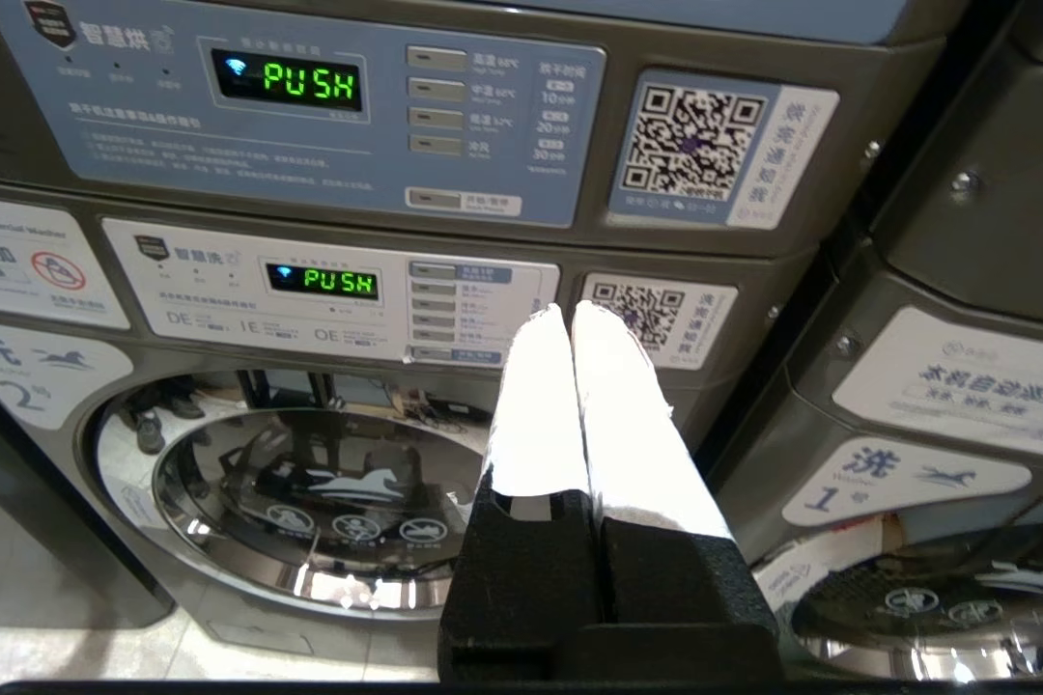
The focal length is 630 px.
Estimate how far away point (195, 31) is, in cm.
28.7
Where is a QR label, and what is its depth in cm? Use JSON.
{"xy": [696, 124], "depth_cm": 32.0}
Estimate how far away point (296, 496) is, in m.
0.667
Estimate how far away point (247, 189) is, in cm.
35.2
